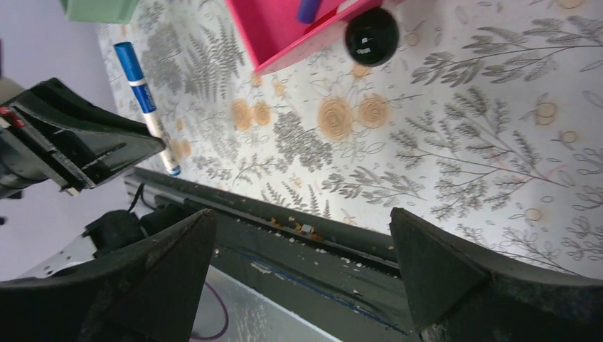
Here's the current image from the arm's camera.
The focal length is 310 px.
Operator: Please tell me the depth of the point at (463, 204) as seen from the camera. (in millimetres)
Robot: 234 millimetres
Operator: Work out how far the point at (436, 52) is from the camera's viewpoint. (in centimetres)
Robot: 22 centimetres
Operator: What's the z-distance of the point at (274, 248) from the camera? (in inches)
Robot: 17 inches
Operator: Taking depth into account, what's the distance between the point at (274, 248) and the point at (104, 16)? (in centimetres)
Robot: 46 centimetres
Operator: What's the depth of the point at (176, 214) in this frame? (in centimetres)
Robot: 58 centimetres
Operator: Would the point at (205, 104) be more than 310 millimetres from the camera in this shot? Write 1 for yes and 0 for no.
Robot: 1
